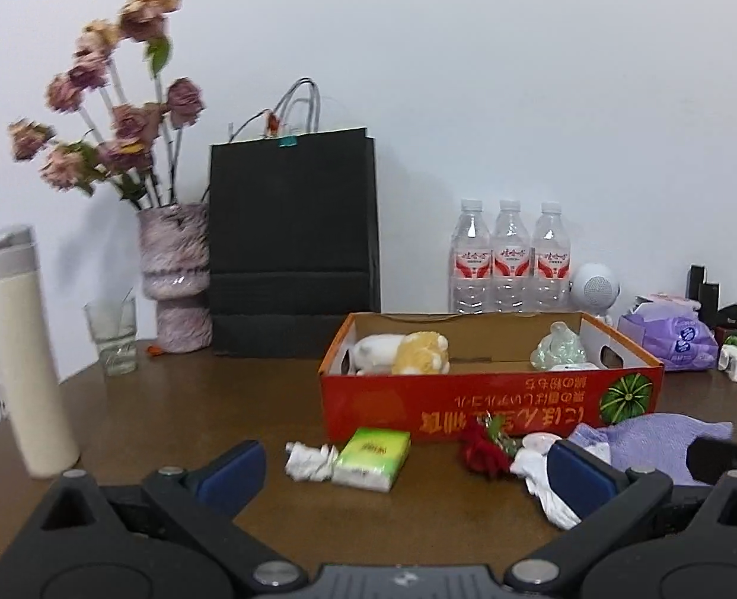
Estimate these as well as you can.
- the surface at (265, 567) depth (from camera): 5.9 centimetres.
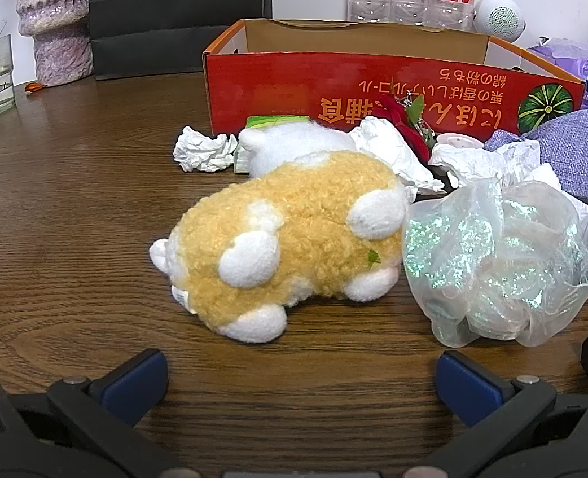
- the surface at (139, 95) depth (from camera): 45.0 centimetres.
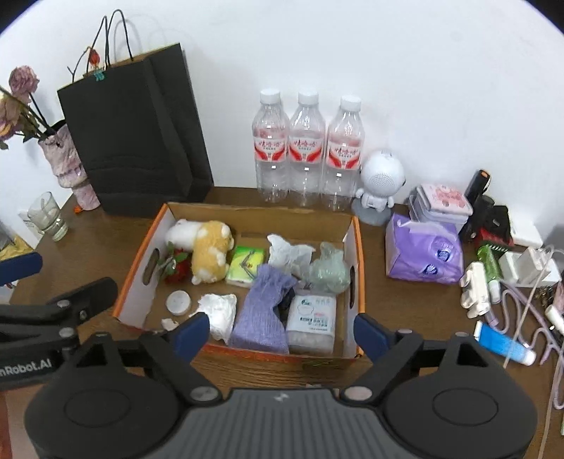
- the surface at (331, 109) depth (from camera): 38.4 centimetres.
